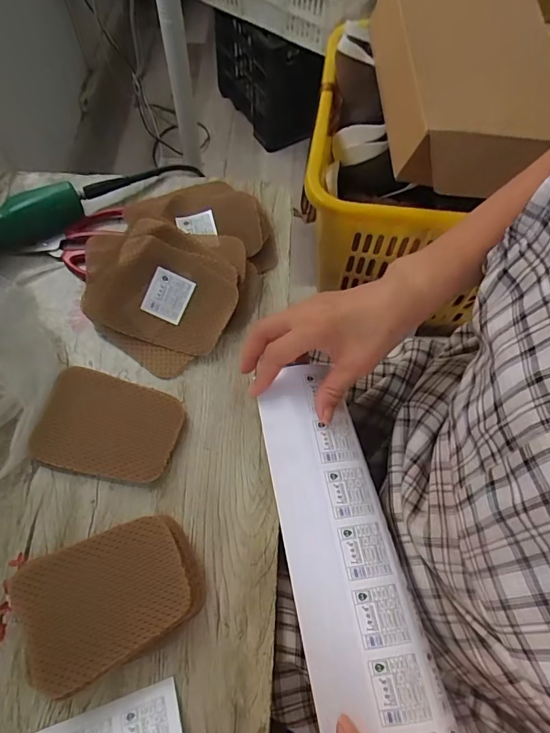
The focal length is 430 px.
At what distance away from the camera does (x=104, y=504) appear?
36.2 centimetres

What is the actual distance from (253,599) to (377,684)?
0.108 m

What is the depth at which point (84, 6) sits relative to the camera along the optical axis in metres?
1.364

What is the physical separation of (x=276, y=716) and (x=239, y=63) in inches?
65.85

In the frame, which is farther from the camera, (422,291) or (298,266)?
(298,266)

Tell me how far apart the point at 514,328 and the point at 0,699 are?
1.428ft

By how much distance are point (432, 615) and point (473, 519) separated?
11.7 centimetres

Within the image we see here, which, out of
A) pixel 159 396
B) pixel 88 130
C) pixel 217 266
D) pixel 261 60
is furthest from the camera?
pixel 88 130

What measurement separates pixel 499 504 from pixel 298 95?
131.5 centimetres

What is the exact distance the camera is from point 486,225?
0.357 metres

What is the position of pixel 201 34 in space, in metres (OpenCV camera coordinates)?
(-0.266, -1.153, 1.689)

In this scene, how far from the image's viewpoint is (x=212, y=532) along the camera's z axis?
0.351m

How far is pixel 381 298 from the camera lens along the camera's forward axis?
0.348 meters

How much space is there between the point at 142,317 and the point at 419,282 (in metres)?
0.260

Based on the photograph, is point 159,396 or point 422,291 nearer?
point 422,291

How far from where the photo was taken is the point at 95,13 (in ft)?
4.626

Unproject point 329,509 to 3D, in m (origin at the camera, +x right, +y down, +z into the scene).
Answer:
(0.042, 0.113, 0.327)

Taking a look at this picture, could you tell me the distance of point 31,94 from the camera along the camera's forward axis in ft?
4.515

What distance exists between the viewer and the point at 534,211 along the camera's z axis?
25.1 cm

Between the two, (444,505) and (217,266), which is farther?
(217,266)

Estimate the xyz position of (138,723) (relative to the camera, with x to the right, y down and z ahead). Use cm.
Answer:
(-9.8, 25.8, 27.8)

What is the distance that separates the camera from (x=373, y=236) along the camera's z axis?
0.826 metres

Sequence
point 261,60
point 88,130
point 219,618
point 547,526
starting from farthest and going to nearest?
1. point 88,130
2. point 261,60
3. point 219,618
4. point 547,526
